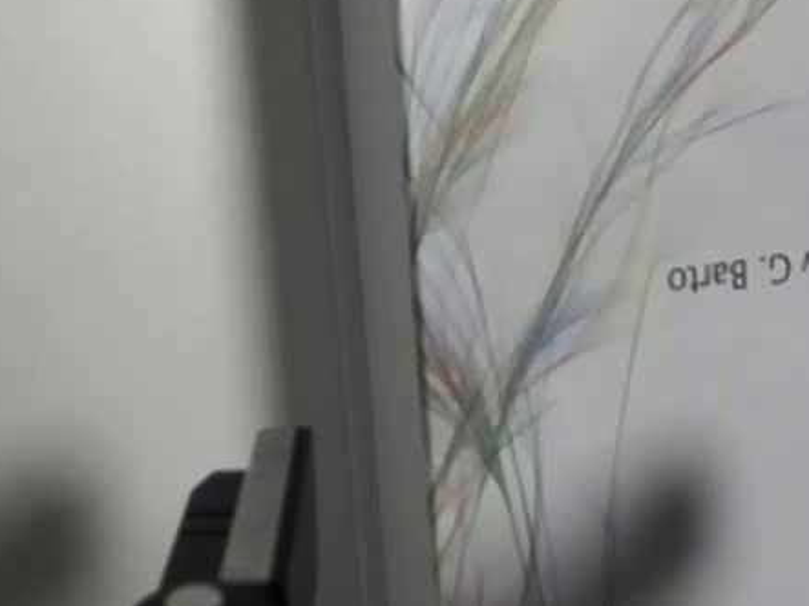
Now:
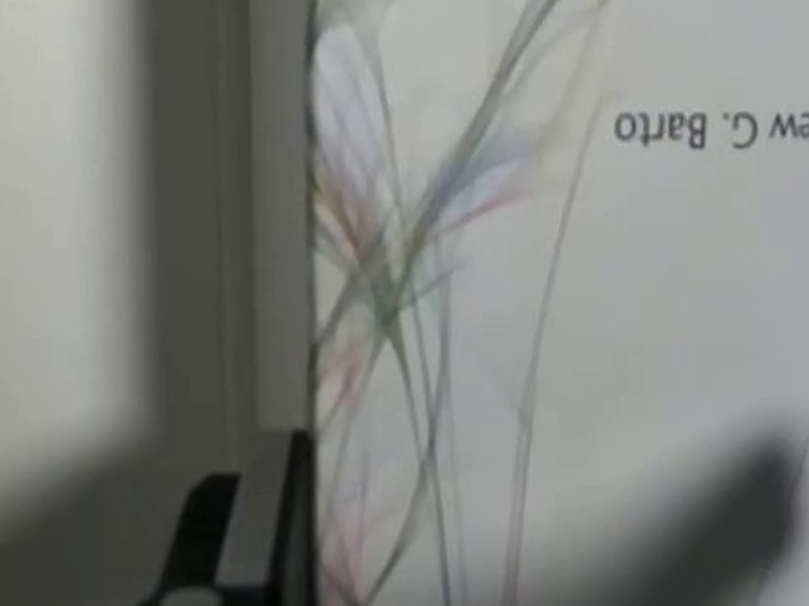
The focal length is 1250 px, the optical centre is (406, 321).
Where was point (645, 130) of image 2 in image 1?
[694, 279]
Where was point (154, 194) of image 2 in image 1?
[285, 352]
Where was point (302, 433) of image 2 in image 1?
[427, 557]
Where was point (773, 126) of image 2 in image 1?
[804, 262]
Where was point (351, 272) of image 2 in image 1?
[458, 423]
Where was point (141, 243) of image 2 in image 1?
[277, 394]
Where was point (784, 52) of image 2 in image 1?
out of view
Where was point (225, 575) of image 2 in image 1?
on the gripper
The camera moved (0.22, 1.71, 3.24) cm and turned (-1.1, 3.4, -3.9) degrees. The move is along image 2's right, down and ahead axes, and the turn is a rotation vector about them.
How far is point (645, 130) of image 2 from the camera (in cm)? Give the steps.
Same point in image 1: (694, 279)
Lens distortion: small
Without the rotation = (694, 279) rotated by (1.1, -3.4, 3.9) degrees = (620, 273)
Shift in y = 273 - 130 = 143 px
Pixels from centre = 273 - 321 = -48 px
Depth = (focal length * move down - pixels from centre * move ahead) / shift = (1250 * 1.71 - (-48) * 3.24) / 143 = (2137.5 - (-155.52)) / 143 = 2293.02 / 143 = 16.0 cm
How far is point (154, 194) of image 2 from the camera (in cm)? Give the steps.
Same point in image 1: (285, 352)
Lens distortion: small
Without the rotation = (285, 352) rotated by (1.1, -3.4, 3.9) degrees = (209, 317)
Shift in y = 317 - 194 = 123 px
Pixels from centre = 317 - 321 = -4 px
Depth = (focal length * move down - pixels from centre * move ahead) / shift = (1250 * 1.71 - (-4) * 3.24) / 123 = (2137.5 - (-12.96)) / 123 = 2150.46 / 123 = 17.5 cm
